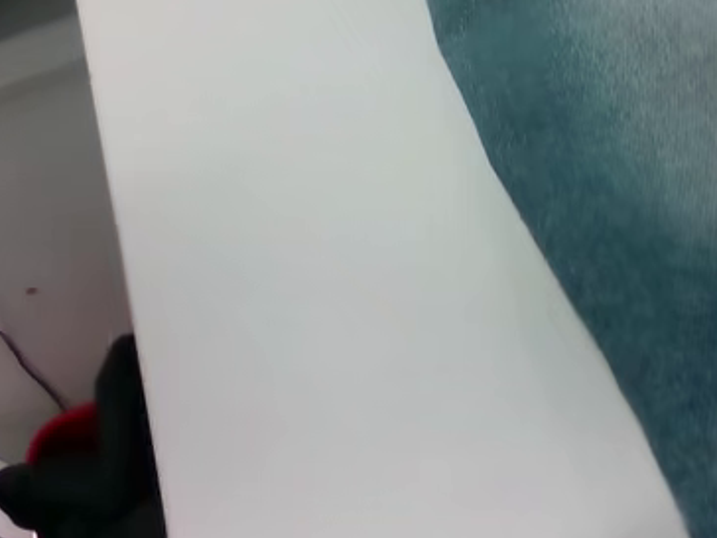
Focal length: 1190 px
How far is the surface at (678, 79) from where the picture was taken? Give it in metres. Around 0.253 metres.
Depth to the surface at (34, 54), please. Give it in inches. The camera is 21.0 inches from the surface at (34, 54).
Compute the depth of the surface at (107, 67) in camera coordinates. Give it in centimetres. I'd say 33.7 centimetres.
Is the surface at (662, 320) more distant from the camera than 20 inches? No
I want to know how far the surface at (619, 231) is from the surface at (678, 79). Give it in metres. That's roughly 0.039 metres.
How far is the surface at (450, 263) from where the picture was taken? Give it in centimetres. 26.5 centimetres or so.
